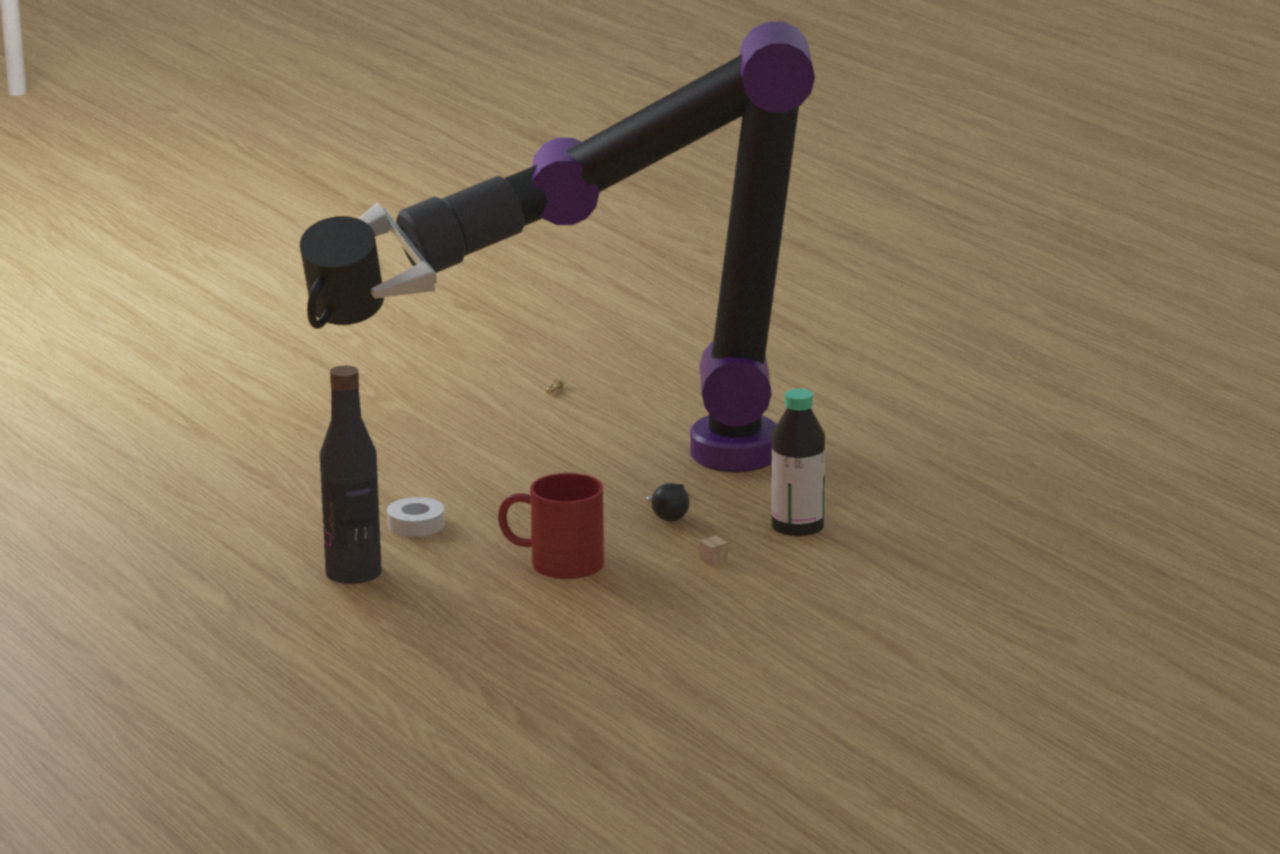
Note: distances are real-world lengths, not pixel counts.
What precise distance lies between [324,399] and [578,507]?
596 mm

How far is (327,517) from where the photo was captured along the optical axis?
347.4 cm

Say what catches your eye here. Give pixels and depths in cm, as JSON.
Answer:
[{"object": "mug", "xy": [340, 271], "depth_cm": 364.2}, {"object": "cube", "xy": [713, 550], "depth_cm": 352.0}]

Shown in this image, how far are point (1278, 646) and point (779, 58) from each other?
82.4cm

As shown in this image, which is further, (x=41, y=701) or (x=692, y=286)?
(x=692, y=286)

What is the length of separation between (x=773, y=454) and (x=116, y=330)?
1.016 metres

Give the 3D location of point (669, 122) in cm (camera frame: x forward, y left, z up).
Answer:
(366.3, -3.3, 33.7)

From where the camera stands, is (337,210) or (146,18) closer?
(337,210)

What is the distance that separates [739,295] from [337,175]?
3.919ft

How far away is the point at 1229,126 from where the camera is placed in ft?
16.079

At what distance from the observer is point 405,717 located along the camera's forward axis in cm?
321.7

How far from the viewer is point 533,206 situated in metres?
3.741

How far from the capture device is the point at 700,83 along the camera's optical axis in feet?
11.949

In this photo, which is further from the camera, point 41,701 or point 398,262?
point 398,262

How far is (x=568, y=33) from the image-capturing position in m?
5.383

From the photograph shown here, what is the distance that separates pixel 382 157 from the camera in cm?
480.4

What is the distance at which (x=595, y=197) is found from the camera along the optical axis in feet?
12.291

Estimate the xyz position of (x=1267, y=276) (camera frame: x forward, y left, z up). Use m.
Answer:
(4.318, -0.819, 0.196)
